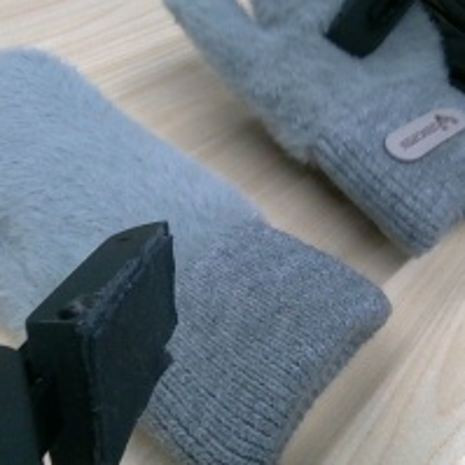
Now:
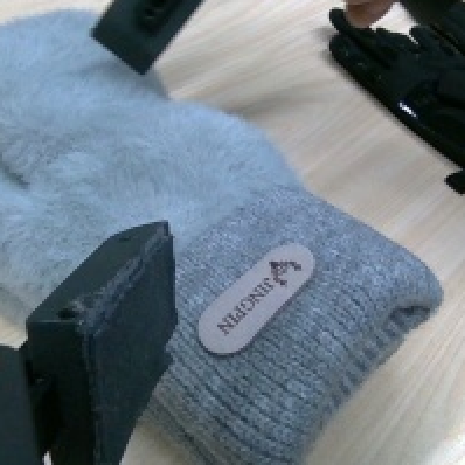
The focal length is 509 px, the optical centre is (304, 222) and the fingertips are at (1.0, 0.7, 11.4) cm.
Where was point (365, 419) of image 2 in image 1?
[355, 398]
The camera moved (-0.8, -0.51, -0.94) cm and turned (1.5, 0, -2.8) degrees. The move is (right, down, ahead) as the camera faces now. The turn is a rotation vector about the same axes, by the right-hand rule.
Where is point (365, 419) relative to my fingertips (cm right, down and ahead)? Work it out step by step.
Match in image 1: (355, 398)
Lens distortion: small
Corrected for the turn = (355, 398) rotated by (-1.5, 0, 2.8) degrees = (346, 415)
Shift in x = 346 − 365 = -19 px
Pixels from centre = 346 − 304 = 42 px
Depth = (focal length × move right − pixels from centre × move ahead) ÷ shift = (509 × (-0.8) − 42 × (-0.94)) ÷ (-19) = (-407.2 − (-39.48)) ÷ (-19) = -367.72 ÷ (-19) = 19.4 cm
Right of the camera = (x − centre x) × depth ÷ focal length = (365 − 304) × 19.4 ÷ 509 = 2.3 cm
Down from the camera = (y − centre y) × depth ÷ focal length = (419 − 222) × 19.4 ÷ 509 = 7.5 cm
From the fingertips = (right, down, depth) − fingertips = (2.3, 7.5, 19.4) − (1.0, 0.7, 11.4) = (1.3, 6.8, 8.0) cm
Between the fingers? no
